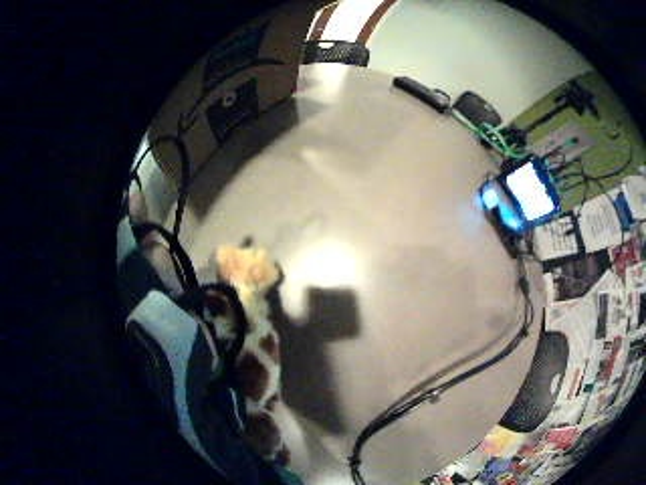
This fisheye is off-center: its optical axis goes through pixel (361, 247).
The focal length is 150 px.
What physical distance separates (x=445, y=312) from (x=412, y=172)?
15.3 centimetres

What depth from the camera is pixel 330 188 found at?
0.125m

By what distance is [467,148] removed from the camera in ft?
0.788

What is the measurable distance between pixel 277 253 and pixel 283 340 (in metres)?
0.060

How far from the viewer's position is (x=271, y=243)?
0.328 ft

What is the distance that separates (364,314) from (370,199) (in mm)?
96

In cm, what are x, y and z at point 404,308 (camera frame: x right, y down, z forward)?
(3.5, 4.8, 11.4)

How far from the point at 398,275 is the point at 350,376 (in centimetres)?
8.6

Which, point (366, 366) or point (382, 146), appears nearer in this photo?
point (366, 366)

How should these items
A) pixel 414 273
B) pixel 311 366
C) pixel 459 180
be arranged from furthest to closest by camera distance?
pixel 459 180 → pixel 414 273 → pixel 311 366

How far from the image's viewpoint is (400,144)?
0.173 metres

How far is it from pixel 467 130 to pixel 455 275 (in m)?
0.425

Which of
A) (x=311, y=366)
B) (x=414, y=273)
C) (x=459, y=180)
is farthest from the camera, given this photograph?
(x=459, y=180)

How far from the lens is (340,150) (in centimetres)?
14.2

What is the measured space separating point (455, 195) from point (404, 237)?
0.114 metres

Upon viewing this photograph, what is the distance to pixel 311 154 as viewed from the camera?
5.17 inches

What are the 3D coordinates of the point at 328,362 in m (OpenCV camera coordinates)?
(-0.023, 0.079, 0.088)

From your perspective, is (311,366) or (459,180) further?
(459,180)

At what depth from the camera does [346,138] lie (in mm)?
150

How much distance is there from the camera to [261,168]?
113mm

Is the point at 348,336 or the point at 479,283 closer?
the point at 348,336

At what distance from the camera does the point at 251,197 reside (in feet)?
0.341

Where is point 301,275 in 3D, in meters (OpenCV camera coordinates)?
(-0.041, 0.019, 0.100)
